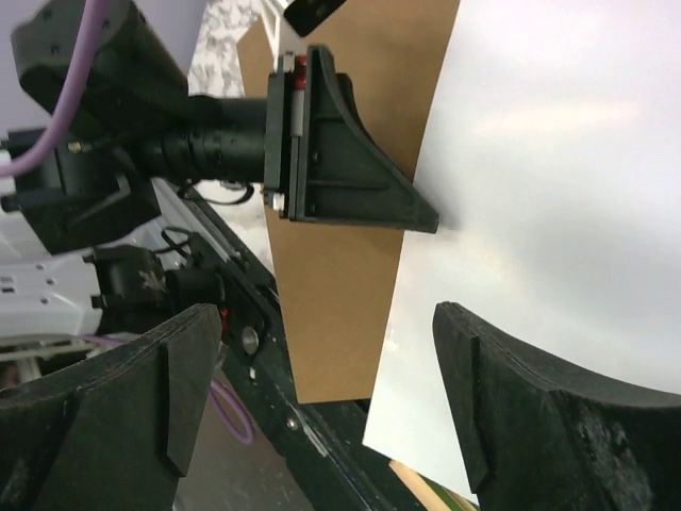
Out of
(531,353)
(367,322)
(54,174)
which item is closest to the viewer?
(531,353)

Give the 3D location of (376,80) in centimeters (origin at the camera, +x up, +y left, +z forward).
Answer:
(14.5, -2.7, 34.0)

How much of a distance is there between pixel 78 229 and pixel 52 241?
0.063ft

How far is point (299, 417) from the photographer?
41.0 centimetres

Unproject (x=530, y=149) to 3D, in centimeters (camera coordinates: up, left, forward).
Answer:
(6.6, -11.3, 25.2)

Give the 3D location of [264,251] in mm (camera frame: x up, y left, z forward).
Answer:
(7, 86, 454)

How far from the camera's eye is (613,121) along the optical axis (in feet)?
0.743

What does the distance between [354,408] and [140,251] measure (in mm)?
266

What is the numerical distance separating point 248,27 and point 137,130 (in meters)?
0.301

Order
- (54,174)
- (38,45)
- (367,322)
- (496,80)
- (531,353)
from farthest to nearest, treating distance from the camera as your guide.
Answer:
(367,322), (496,80), (54,174), (38,45), (531,353)

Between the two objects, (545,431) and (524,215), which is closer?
(545,431)

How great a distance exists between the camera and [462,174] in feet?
0.918

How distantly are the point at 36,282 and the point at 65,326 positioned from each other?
0.044 metres

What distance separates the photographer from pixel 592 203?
0.232 m

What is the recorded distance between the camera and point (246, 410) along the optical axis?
0.478 meters

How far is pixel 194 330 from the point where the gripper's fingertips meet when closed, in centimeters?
4.6

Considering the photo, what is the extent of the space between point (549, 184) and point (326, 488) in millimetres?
323

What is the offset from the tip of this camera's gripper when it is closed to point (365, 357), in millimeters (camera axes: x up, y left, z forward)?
(-63, -24, 198)

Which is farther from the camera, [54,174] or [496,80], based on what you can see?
[496,80]

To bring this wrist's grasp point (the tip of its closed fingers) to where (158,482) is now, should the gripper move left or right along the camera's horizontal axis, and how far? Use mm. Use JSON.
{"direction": "left", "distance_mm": 38}

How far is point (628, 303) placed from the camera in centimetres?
22.3

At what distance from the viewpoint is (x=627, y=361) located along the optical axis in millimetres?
223

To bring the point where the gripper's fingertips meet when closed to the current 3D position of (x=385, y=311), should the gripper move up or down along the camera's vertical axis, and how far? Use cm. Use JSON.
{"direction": "down", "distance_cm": 2.3}

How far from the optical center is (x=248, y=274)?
473 mm

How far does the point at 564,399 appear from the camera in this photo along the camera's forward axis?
0.064m

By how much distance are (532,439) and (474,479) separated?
42 millimetres

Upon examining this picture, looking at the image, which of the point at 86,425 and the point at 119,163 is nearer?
the point at 86,425
